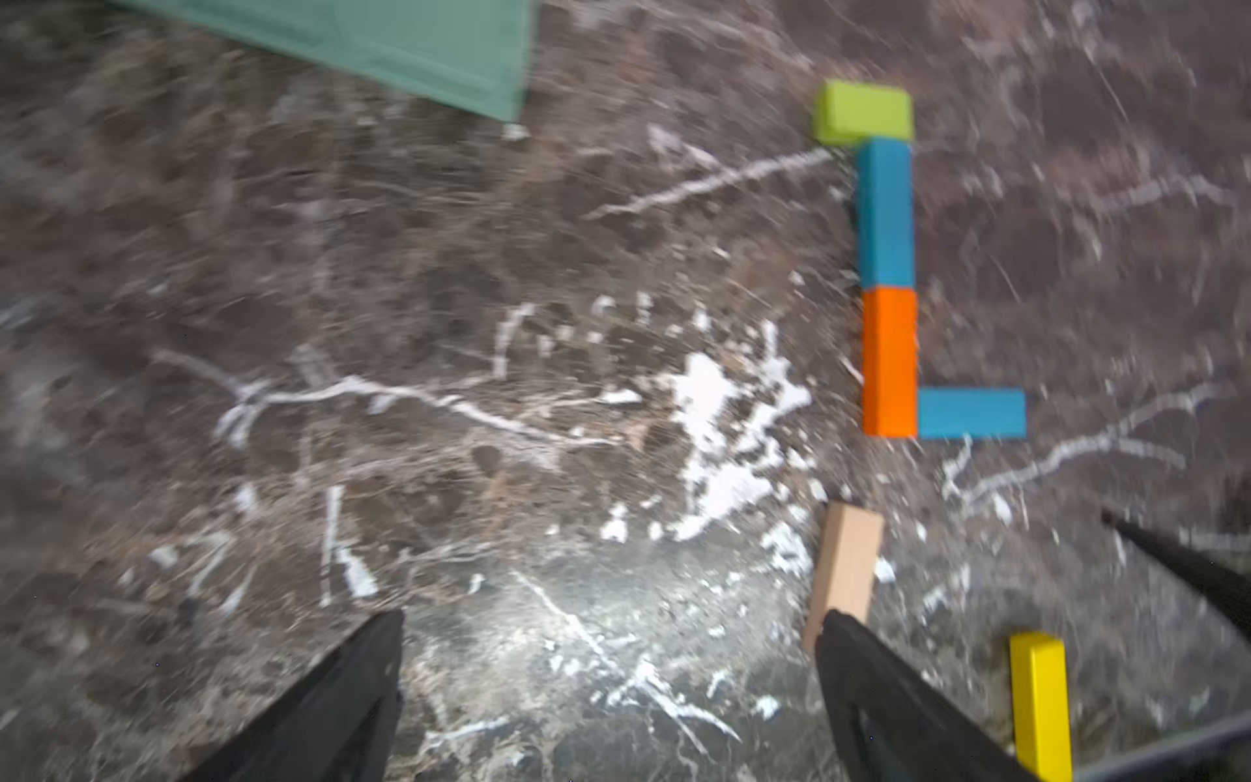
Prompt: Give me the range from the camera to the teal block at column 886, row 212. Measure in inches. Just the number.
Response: 11.0

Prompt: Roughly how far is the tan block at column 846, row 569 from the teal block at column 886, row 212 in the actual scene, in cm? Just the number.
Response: 21.1

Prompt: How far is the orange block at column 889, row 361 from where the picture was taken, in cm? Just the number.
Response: 27.8

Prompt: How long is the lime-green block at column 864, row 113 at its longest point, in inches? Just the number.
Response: 2.6

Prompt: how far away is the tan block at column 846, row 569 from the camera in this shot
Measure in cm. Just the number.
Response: 26.7

